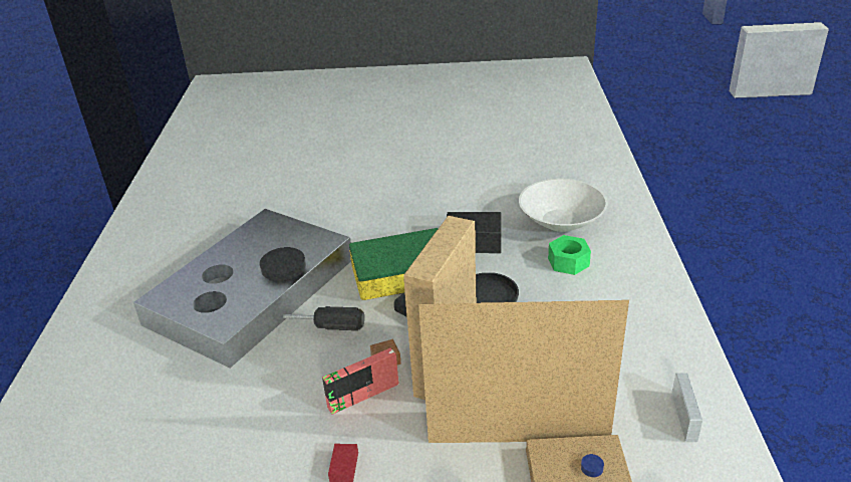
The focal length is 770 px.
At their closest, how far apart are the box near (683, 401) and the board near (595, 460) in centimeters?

5

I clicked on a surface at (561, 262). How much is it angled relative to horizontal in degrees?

89

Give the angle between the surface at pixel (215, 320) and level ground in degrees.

0

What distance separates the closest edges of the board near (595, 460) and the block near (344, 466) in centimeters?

13

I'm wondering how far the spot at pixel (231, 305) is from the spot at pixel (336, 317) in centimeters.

10

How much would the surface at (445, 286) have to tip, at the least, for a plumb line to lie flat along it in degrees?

0

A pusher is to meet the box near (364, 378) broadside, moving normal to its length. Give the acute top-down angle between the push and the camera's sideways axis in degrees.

62

